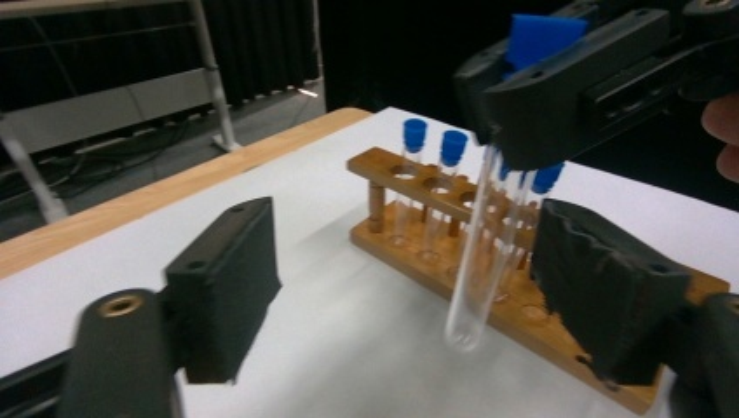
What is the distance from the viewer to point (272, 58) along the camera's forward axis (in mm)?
2339

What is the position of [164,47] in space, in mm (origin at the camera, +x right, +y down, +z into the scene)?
(-1002, -792, 1837)

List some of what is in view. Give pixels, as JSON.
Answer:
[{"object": "wooden rack", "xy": [436, 229]}]

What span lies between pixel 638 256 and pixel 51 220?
1799 millimetres

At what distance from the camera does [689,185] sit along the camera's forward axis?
77.6cm

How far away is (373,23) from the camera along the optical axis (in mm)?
1206

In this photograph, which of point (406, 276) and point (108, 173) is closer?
point (406, 276)

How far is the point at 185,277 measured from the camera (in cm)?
6.8

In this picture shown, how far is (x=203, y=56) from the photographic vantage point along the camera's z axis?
1.593 metres

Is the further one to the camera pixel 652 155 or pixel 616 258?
pixel 652 155

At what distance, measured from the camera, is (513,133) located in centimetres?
8.8

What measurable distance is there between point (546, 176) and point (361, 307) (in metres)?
0.161

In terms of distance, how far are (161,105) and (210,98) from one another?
0.211 meters

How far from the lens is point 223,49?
2084 millimetres

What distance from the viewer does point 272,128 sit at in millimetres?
2060

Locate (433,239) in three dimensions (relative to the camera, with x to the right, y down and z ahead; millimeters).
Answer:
(52, 25, 313)

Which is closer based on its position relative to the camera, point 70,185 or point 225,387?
point 225,387

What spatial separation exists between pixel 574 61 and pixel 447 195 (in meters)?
0.181
